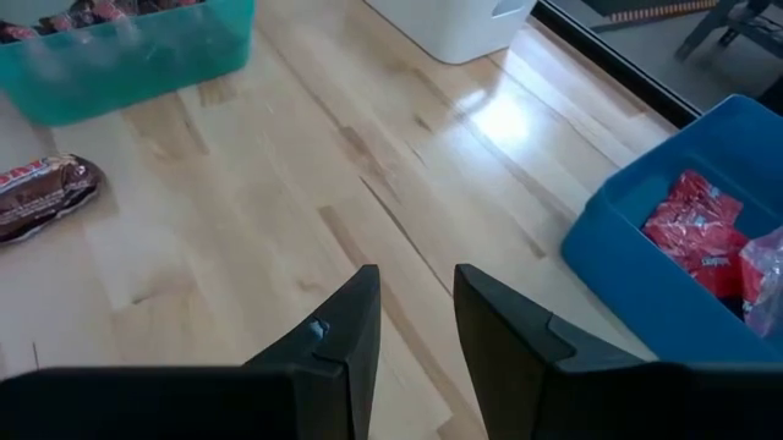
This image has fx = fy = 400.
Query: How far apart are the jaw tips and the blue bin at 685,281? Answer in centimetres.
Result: The fingertips are 19.2 cm from the blue bin at 685,281.
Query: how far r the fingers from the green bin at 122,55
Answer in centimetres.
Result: Looks like 27.7 cm.
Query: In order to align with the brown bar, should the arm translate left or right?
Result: The brown bar? left.
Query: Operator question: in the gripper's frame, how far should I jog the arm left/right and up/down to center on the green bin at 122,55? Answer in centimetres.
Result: In the tool frame, pointing the fingers straight at the green bin at 122,55 calls for a shift of 19.0 cm left and 6.5 cm up.
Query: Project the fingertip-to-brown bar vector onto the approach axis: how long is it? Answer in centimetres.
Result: 11.4 cm or so.
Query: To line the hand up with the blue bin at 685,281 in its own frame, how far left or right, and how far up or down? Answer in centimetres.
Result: In the end effector's frame, pointing the fingers straight at the blue bin at 685,281 calls for a shift of 15.5 cm right and 5.5 cm down.
